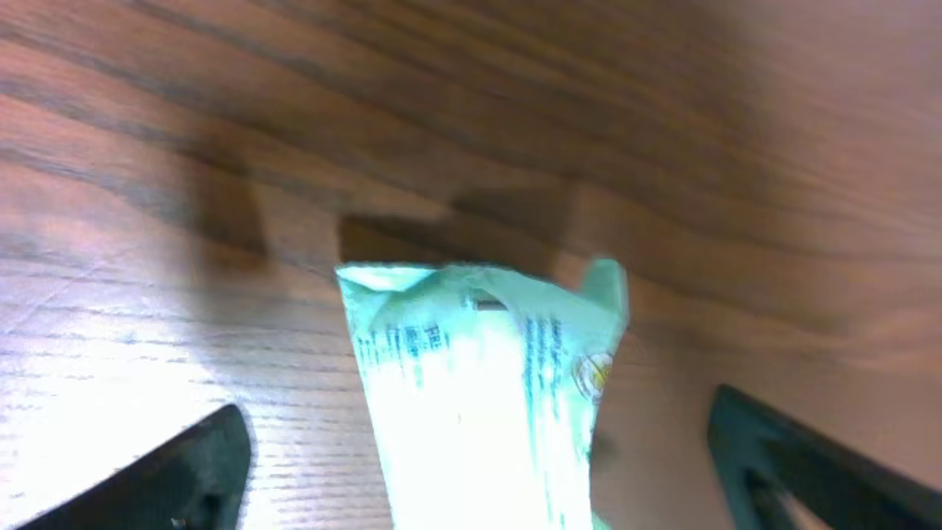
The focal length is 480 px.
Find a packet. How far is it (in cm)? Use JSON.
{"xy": [486, 346], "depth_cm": 12.3}
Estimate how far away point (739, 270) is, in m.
0.20
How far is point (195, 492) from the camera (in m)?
0.07
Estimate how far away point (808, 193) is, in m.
0.21
